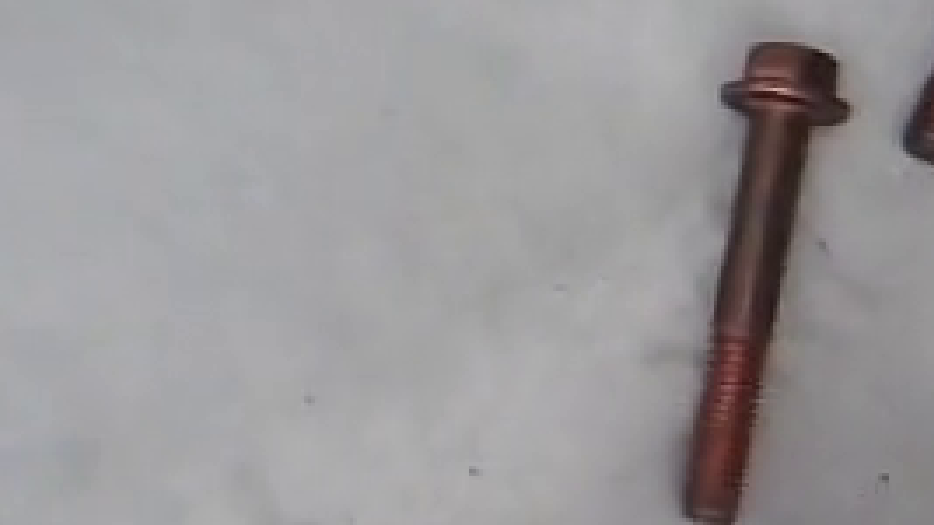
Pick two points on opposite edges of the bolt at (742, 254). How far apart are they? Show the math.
Physical size ~ 7.1 cm
Endpoints: (686, 463), (800, 45)
Size in pixels = sqrt((800 - 686)**2 + (463 - 45)**2) = 433 px
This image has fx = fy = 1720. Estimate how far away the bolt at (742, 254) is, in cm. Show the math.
Depth = focal length * physical size / size in pixels = 1720 * 7.1 / 433 = 28.2 cm
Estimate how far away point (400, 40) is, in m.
0.292
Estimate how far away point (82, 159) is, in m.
0.281
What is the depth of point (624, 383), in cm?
28.2
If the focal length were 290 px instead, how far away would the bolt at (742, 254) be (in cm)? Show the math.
Depth = focal length * physical size / size in pixels = 290 * 7.1 / 433 = 4.8 cm
